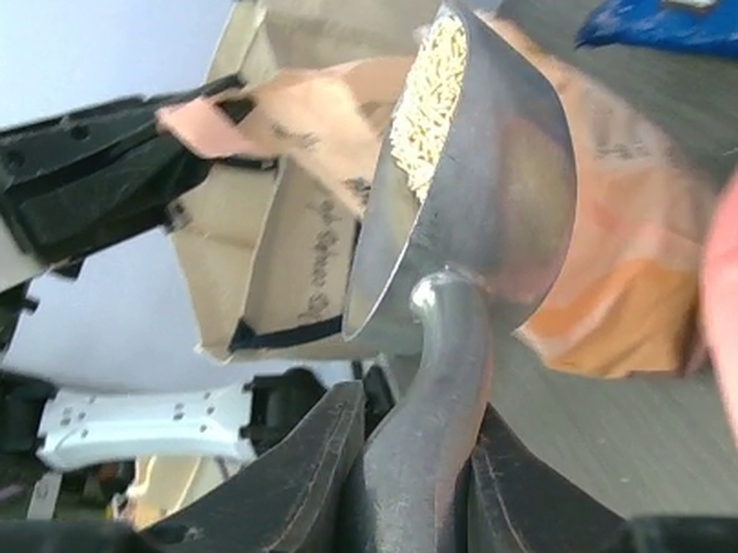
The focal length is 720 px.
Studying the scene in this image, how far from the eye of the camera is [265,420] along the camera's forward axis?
2.176ft

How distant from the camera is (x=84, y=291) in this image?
0.92 metres

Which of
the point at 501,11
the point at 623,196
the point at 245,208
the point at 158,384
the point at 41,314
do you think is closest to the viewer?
the point at 623,196

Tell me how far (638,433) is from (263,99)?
295 mm

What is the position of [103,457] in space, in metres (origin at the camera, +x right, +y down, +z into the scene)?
(-0.245, 0.168, 0.672)

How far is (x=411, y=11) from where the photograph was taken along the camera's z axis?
655mm

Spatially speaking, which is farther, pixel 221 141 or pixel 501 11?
pixel 501 11

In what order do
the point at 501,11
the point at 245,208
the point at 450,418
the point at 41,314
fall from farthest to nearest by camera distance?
the point at 41,314
the point at 501,11
the point at 245,208
the point at 450,418

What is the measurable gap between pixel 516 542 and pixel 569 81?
32.3 centimetres

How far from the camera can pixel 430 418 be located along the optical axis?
0.11 meters

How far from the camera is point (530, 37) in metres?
0.69

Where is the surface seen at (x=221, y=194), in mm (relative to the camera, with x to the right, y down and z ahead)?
(-133, -74, 669)

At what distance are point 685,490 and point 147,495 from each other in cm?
98.0

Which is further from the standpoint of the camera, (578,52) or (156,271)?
(156,271)

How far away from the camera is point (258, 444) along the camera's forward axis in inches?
25.76

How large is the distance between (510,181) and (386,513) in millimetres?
77

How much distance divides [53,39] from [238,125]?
51.1 cm

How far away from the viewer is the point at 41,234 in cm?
35.8

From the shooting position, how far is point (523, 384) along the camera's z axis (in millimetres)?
554

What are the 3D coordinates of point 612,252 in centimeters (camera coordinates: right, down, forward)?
(12.2, -1.2, 35.2)

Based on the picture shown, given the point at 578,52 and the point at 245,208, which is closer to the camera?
the point at 578,52

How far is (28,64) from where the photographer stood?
2.543 ft

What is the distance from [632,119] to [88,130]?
0.909ft
